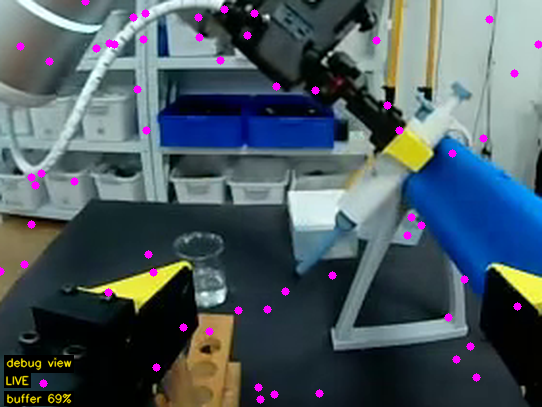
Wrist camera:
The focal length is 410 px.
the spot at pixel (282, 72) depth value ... 28.9 cm
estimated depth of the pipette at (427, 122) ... 29.9 cm
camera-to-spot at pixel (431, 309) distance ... 50.1 cm
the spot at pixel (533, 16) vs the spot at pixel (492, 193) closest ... The spot at pixel (492, 193)
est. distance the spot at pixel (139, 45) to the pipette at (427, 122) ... 178.0 cm
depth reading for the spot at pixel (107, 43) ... 179.5 cm
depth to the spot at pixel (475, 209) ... 23.5 cm
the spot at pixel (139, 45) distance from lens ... 176.5 cm
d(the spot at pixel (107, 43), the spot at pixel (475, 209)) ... 198.3 cm
